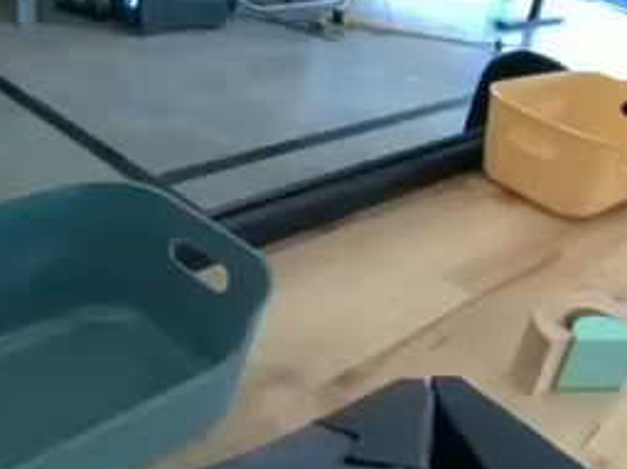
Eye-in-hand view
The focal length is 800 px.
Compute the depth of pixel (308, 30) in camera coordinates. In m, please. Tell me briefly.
The range from the camera to pixel (308, 30) is 3.863 m.
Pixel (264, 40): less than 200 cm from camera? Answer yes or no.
No
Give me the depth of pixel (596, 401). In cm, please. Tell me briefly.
In this image, the depth of pixel (596, 401) is roughly 34.9 cm.
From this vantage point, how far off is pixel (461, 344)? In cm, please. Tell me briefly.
Pixel (461, 344) has a depth from the camera of 37.2 cm.
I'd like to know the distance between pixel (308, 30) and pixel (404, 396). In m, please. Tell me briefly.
Pixel (308, 30) and pixel (404, 396) sit about 3.895 m from each other.
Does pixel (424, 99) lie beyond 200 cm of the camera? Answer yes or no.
Yes
